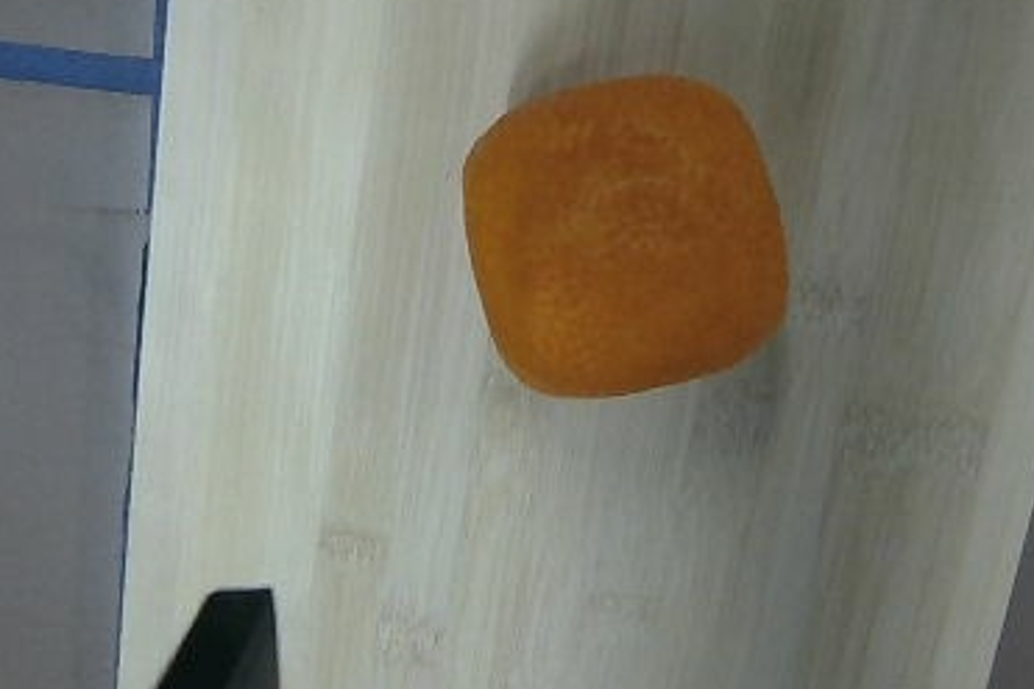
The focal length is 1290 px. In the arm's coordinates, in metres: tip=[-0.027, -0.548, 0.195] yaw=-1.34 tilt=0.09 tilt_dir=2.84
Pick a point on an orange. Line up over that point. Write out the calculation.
Orange: at (625, 227)
Spot straight below the gripper: (650, 342)
Error right in the image: about -0.005 m
Error up in the image: about 0.024 m
Image right, in the arm's axes = (cos(yaw), sin(yaw)) = (cos(-1.34), sin(-1.34)) = (0.229, -0.973)
Image up, in the arm's axes = (-sin(yaw), cos(yaw)) = (0.973, 0.229)
Move = error right * image right + error up * image up = -0.005 * (0.229, -0.973) + 0.024 * (0.973, 0.229) = (0.022, 0.010) m
Target = tip + move = (-0.027, -0.548) + (0.022, 0.010) = (-0.005, -0.538) m
Distance to move = sqrt(0.022^2 + 0.010^2) = 0.024 m
Lined up before the move (within 0.02 m)? 0.024 >= 0.02, so no
